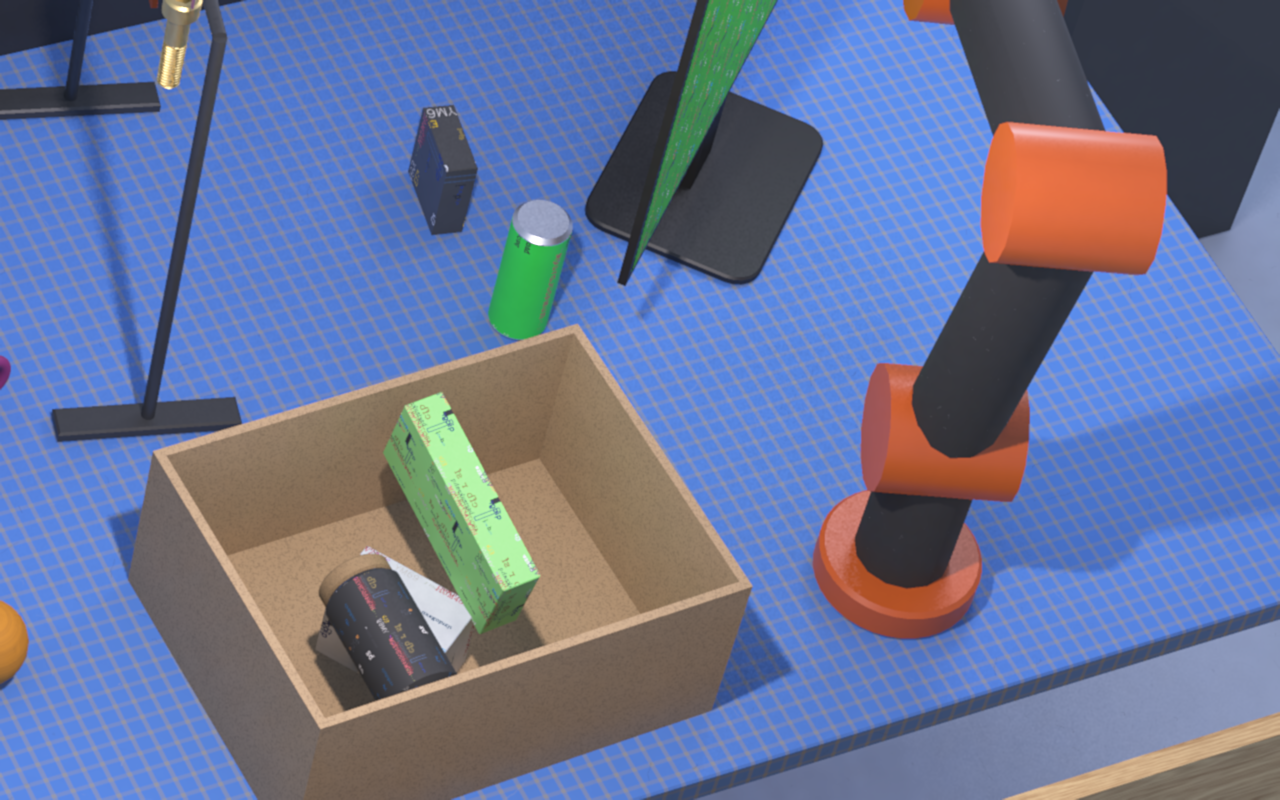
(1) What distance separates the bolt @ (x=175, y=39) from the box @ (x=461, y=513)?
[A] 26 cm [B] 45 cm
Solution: [B]
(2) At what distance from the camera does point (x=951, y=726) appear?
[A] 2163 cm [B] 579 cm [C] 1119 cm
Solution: [B]
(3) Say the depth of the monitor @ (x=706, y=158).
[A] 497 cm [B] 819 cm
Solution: [A]
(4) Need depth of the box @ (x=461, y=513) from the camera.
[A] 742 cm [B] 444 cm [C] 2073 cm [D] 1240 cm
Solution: [B]
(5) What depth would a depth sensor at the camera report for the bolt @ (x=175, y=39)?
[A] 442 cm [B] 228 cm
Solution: [A]
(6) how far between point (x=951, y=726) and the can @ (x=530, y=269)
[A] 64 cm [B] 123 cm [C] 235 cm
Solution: [B]
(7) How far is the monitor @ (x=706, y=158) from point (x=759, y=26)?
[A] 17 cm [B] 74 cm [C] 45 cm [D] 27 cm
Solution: [A]
